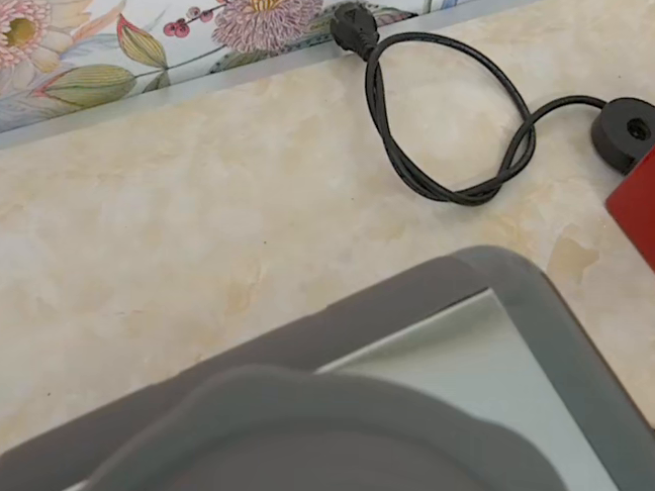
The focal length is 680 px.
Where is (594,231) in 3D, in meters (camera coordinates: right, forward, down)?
(0.189, 0.487, -0.011)

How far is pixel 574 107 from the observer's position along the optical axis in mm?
540

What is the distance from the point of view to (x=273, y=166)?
478 millimetres

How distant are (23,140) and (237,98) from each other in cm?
15.3

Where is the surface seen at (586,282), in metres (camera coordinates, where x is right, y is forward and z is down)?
(0.174, 0.466, 0.021)

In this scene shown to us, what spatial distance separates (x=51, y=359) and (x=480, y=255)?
0.321 metres

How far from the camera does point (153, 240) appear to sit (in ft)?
1.443

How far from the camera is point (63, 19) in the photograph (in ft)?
1.417

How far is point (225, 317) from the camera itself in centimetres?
42.2

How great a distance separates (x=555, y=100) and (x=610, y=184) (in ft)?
0.242

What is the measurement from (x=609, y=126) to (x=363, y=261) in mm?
220

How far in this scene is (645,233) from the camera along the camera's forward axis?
0.473m

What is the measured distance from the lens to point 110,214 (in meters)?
0.444

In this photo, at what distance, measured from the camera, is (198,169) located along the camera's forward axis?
46.9cm

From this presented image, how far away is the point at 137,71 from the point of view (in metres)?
0.498

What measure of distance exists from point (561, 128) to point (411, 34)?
0.136 meters

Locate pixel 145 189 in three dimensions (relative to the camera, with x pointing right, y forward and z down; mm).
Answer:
(-124, 456, -37)
